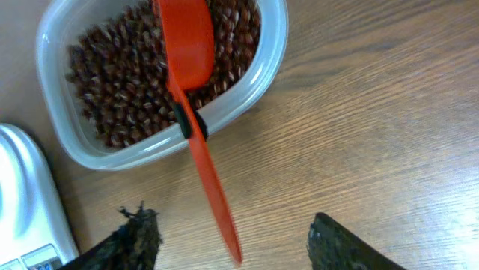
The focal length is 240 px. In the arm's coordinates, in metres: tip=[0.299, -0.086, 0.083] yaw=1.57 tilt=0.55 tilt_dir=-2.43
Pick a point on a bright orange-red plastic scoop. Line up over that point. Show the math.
Bright orange-red plastic scoop: at (185, 15)
Where the gripper would land: (284, 178)
Error right in the picture ≈ -0.041 m
Error up in the picture ≈ 0.098 m
Picture right, in the arm's axes = (cos(yaw), sin(yaw)) = (cos(1.57), sin(1.57)) = (0.001, 1.000)
Picture up, in the arm's axes = (-sin(yaw), cos(yaw)) = (-1.000, 0.001)
Move = error right × picture right + error up × picture up = -0.041 × (0.001, 1.000) + 0.098 × (-1.000, 0.001) = (-0.098, -0.041) m
New position = tip + move = (0.299, -0.086) + (-0.098, -0.041) = (0.201, -0.127) m
Length of the move = √((-0.098)² + (-0.041)²) = 0.106 m
Lined up before the move (within 0.02 m)? 0.106 ≥ 0.02, so no
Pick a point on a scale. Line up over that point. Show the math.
Scale: at (37, 247)
Where the gripper would land: (284, 178)
Error right in the picture ≈ -0.270 m
Error up in the picture ≈ -0.097 m
Picture right, in the arm's axes = (cos(yaw), sin(yaw)) = (cos(1.57), sin(1.57)) = (0.001, 1.000)
Picture up, in the arm's axes = (-sin(yaw), cos(yaw)) = (-1.000, 0.001)
Move = error right × picture right + error up × picture up = -0.270 × (0.001, 1.000) + (-0.097) × (-1.000, 0.001) = (0.097, -0.270) m
New position = tip + move = (0.299, -0.086) + (0.097, -0.270) = (0.396, -0.356) m
Length of the move = √(0.097² + (-0.270)²) = 0.287 m
Lined up before the move (within 0.02 m)? 0.287 ≥ 0.02, so no
